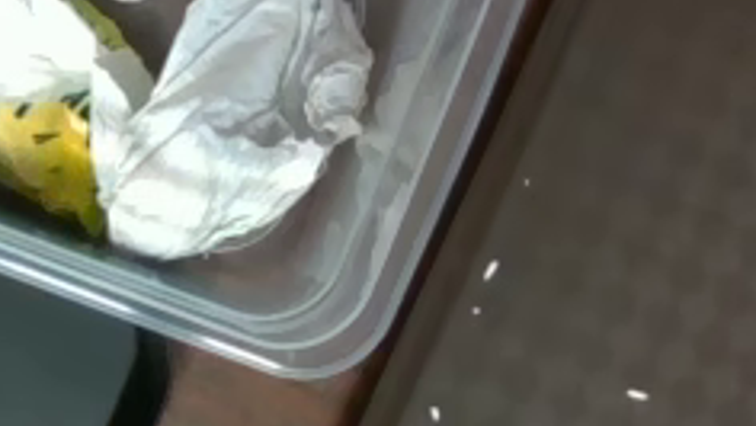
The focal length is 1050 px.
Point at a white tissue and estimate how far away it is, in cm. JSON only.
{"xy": [209, 155], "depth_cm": 25.9}
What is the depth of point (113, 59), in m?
0.266
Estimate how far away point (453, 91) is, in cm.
21.8
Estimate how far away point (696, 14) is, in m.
0.323
